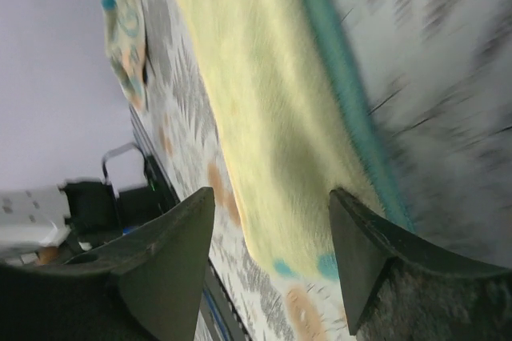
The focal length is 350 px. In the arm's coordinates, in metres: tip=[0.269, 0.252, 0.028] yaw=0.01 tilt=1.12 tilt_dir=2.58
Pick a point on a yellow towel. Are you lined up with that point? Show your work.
Yellow towel: at (290, 156)
Going straight down, the gripper lands at: (316, 181)
Offset right in the picture: about -0.017 m
Offset up in the picture: about 0.007 m
Picture right, in the arm's axes = (cos(yaw), sin(yaw)) = (cos(0.01), sin(0.01)) = (1.000, 0.010)
Picture up, in the arm's axes = (-sin(yaw), cos(yaw)) = (-0.010, 1.000)
Move = offset right * picture right + offset up * picture up = -0.017 * (1.000, 0.010) + 0.007 * (-0.010, 1.000) = (-0.017, 0.007) m
New position = tip + move = (0.269, 0.252) + (-0.017, 0.007) = (0.252, 0.259) m
Length of the move = sqrt((-0.017)^2 + 0.007^2) = 0.018 m
Lined up (within 0.02 m)? 0.018 < 0.02, so yes
